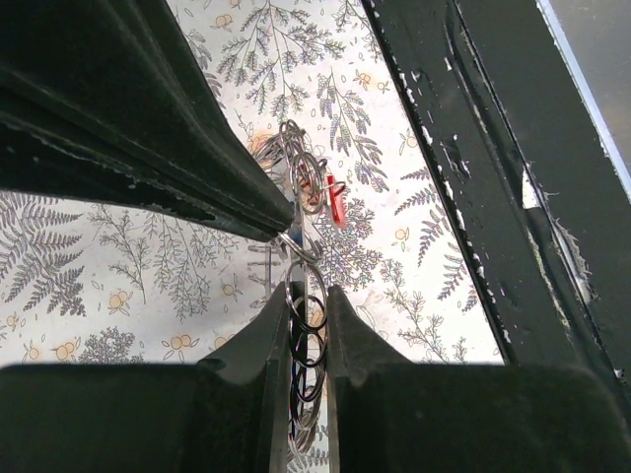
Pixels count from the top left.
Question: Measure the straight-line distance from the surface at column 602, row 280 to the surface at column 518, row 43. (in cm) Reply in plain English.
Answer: Roughly 19.1 cm in a straight line.

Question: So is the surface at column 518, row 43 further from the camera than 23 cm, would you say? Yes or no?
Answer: yes

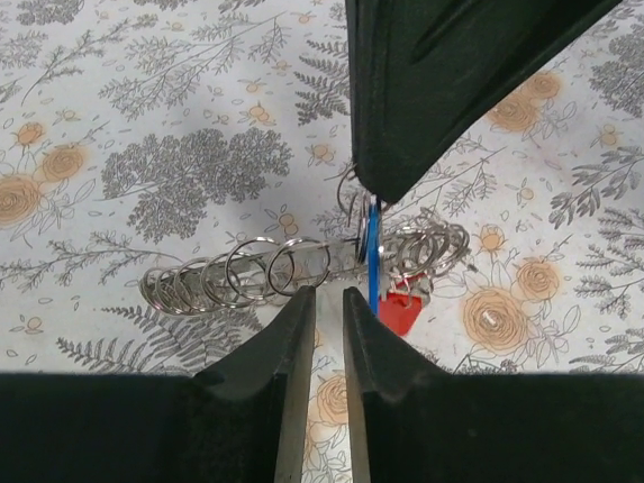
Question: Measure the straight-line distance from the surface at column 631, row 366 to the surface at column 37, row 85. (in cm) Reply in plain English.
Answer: Roughly 45.8 cm in a straight line.

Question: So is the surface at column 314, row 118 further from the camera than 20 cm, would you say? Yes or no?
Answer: yes

